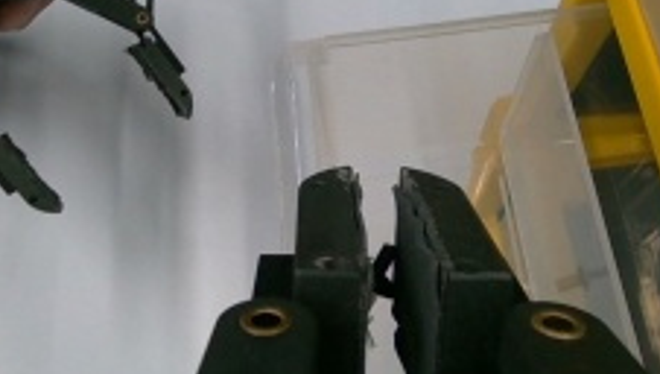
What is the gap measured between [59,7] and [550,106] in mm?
370

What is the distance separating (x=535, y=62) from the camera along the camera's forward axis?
0.635 ft

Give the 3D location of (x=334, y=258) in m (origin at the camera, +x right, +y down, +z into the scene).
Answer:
(0.001, 0.009, 0.081)

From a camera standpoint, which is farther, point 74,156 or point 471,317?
point 74,156

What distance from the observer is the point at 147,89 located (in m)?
0.411

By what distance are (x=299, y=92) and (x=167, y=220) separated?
22.5cm

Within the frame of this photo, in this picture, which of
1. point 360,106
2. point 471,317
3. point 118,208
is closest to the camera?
point 471,317

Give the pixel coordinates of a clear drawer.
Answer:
[395,115]

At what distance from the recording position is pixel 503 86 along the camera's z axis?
0.210m

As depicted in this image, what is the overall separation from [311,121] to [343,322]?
0.101 m

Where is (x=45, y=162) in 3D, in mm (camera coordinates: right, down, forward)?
(-178, -16, 391)

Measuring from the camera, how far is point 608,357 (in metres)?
0.065

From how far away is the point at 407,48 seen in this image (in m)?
0.183

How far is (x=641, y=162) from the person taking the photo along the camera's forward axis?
261 mm

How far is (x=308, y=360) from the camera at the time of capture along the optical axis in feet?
0.215

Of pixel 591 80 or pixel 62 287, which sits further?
pixel 62 287

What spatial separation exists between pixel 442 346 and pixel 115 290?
316 mm

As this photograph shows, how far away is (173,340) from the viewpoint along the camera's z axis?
1.144 ft
